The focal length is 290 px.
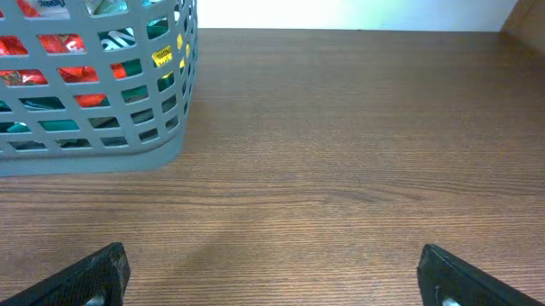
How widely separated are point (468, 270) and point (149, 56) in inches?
8.84

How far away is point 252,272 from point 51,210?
19.2cm

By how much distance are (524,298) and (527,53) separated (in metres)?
0.672

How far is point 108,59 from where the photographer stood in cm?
20.4

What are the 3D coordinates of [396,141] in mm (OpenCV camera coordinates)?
(148, -13, 345)

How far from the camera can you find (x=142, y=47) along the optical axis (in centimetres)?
20.7

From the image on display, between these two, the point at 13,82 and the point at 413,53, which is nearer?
the point at 13,82

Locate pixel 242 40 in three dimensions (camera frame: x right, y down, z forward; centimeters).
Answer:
(-5.4, -20.7, 53.4)

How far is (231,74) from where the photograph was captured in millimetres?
445

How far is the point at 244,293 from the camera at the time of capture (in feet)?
0.714

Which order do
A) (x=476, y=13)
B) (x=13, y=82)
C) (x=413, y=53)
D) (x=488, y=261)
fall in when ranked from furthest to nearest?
(x=476, y=13) → (x=413, y=53) → (x=488, y=261) → (x=13, y=82)

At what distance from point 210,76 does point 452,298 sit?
16.43 inches

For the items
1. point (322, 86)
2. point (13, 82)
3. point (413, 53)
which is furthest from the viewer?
point (413, 53)

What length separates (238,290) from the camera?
22.0cm

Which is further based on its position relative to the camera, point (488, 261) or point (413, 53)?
point (413, 53)

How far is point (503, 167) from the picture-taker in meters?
0.320

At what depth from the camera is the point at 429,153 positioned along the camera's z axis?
0.333 metres

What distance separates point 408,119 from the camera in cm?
37.8

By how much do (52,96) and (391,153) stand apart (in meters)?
0.325

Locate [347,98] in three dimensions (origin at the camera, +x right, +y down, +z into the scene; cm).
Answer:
(10.5, -7.6, 40.8)

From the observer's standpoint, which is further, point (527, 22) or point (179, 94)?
point (527, 22)

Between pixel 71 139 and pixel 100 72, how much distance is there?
9.6cm

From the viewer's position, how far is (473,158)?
32.9 centimetres
